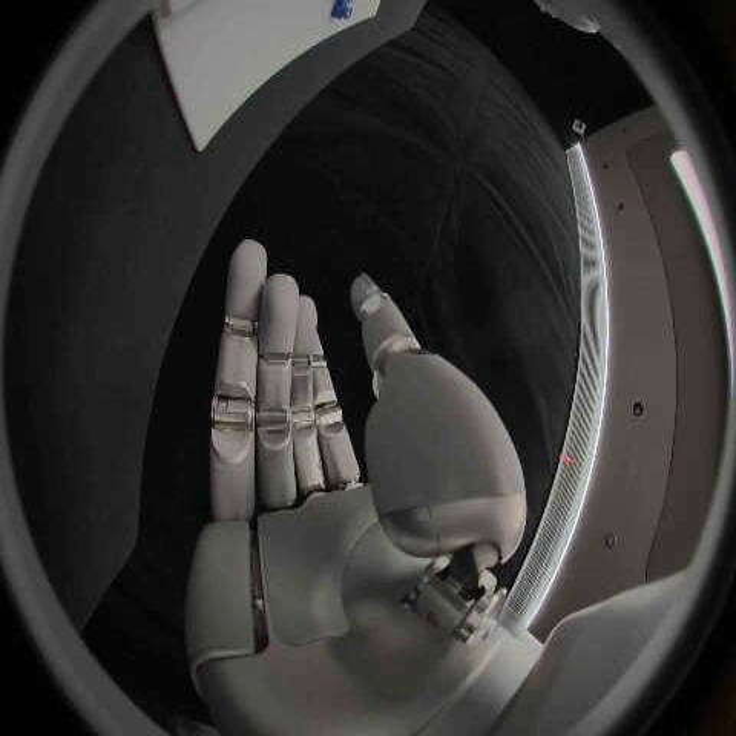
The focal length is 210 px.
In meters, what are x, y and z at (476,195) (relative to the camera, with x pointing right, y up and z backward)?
(0.517, 0.629, -0.734)

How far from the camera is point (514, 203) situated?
0.810m

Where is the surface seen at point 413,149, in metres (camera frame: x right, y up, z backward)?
(0.197, 0.683, -0.620)

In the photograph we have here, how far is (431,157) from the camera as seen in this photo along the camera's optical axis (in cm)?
64.7

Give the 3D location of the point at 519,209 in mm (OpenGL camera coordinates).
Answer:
(868, 705, -821)

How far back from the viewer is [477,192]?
0.737 metres

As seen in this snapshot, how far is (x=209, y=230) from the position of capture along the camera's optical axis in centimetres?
19.2

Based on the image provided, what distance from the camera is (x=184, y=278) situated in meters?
0.184

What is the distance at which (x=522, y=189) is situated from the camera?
82.6 cm

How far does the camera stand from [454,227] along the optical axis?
0.688m

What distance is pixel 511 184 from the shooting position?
801 millimetres

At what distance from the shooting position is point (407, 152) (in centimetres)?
61.2
